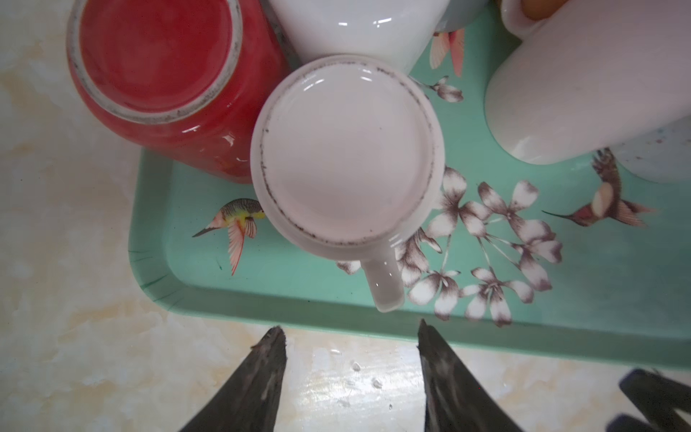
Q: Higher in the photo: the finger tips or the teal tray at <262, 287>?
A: The teal tray at <262, 287>
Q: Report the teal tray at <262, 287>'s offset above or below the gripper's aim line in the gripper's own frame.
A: 41 millimeters down
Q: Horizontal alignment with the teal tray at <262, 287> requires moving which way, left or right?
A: Left
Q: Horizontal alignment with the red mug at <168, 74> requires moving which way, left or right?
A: Left
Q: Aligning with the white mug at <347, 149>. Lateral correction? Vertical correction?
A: 1 millimeter left; 63 millimeters up
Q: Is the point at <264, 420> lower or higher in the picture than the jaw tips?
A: Lower
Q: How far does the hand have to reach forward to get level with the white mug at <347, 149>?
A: Approx. 35 millimeters
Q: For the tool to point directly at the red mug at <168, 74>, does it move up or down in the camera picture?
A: Up
